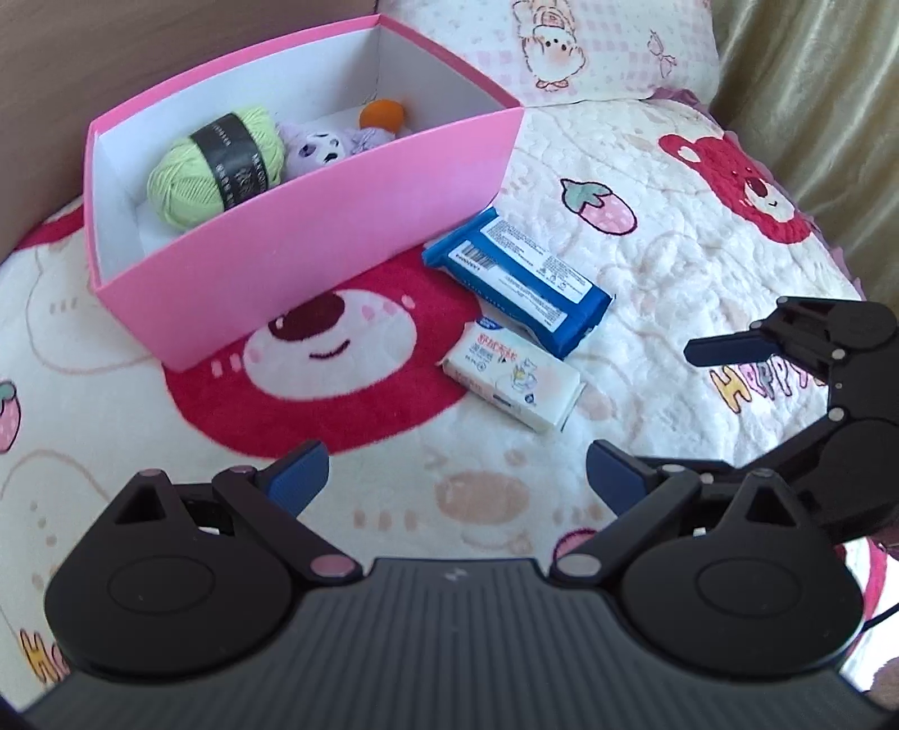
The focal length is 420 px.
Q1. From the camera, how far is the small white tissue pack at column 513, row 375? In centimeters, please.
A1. Looks like 25.2 centimeters.

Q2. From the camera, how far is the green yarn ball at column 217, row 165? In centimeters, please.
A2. Looks like 25.2 centimeters.

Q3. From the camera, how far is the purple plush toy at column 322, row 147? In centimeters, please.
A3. Looks like 29.6 centimeters.

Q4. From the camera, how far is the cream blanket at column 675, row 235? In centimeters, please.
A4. Looks like 35.7 centimeters.

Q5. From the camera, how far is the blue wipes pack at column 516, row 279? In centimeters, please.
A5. Looks like 28.8 centimeters.

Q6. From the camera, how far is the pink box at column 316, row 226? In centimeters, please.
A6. Looks like 22.3 centimeters.

